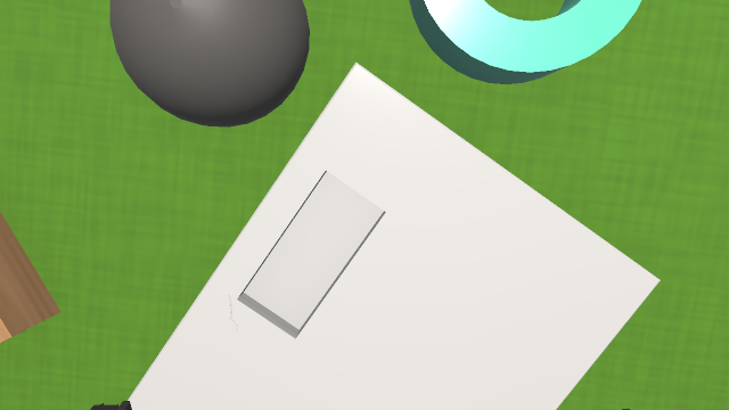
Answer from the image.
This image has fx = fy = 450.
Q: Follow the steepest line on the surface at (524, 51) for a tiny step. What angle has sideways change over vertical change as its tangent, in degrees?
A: 90 deg
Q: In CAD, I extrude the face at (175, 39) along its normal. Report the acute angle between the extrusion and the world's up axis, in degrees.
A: 20 deg
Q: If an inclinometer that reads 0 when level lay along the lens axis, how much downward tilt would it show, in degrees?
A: 83 deg
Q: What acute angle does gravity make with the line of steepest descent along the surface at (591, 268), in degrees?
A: 90 deg
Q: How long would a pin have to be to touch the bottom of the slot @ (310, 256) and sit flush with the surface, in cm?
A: 0.6 centimetres
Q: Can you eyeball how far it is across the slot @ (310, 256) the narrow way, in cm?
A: 1.9 centimetres
